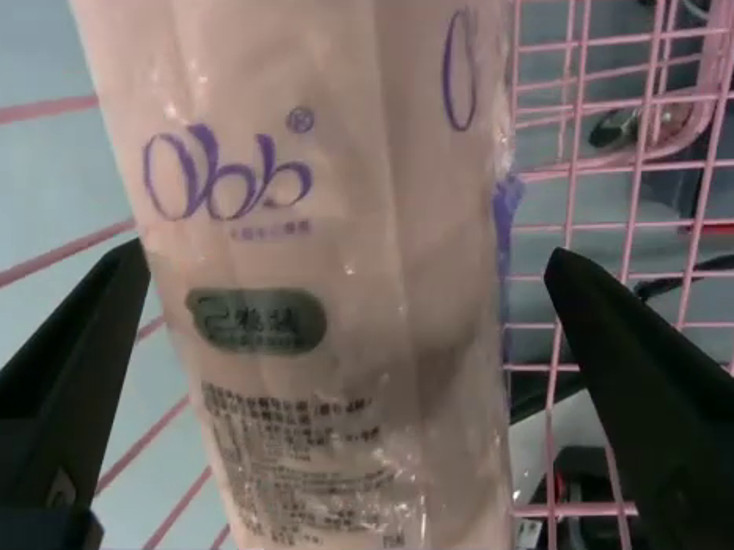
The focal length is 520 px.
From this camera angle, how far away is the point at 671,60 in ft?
2.100

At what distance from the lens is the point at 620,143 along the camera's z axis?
2.267ft

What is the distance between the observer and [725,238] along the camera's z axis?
2.346 ft

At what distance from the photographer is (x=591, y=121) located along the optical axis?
0.704m

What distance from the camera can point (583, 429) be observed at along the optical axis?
0.717 m

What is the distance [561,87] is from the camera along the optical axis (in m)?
0.671
